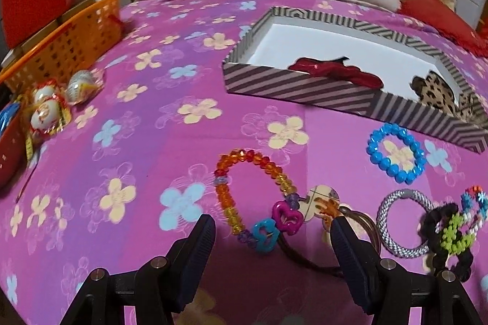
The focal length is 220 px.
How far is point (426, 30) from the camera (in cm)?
46.7
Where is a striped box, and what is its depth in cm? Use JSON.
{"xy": [304, 90], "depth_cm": 19.8}
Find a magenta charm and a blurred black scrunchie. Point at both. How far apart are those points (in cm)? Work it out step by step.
Magenta charm: pixel (286, 218), depth: about 14.1 cm
Blurred black scrunchie: pixel (432, 229), depth: about 12.8 cm
Difference across the image: about 11.0 cm
Depth difference = 14.1 - 12.8 = 1.3 cm
Total distance = sqrt(difference across the image^2 + depth difference^2) = sqrt(11.0^2 + 1.3^2) = 11.1 cm
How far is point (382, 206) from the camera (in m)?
0.149
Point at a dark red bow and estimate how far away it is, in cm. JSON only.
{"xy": [333, 70], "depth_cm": 17.1}
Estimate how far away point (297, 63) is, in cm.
22.1
